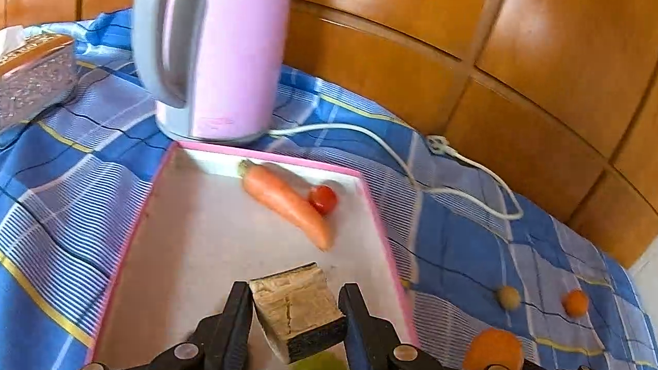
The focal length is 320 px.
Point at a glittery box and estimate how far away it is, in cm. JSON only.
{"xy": [36, 77], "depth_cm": 27.4}
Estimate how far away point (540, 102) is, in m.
0.392
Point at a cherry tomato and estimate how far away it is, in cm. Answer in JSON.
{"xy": [323, 198], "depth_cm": 28.2}
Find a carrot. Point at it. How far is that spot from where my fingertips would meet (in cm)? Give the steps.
Where the fingertips would meet: pixel (293, 290), depth ≈ 13.1 cm
Carrot: pixel (260, 182), depth ≈ 27.2 cm
Ahead = object depth - fingertip depth = 27.2 - 13.1 = 14.1 cm
Right of the fingertips ≈ -2.8 cm
Down from the fingertips ≈ -5.7 cm
Total distance = sqrt(ahead^2 + right^2 + down^2) = sqrt(14.1^2 + (-2.8)^2 + (-5.7)^2) = 15.5 cm
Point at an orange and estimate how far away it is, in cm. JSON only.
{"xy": [493, 348], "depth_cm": 11.9}
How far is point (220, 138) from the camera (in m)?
0.324
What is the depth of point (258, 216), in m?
0.272
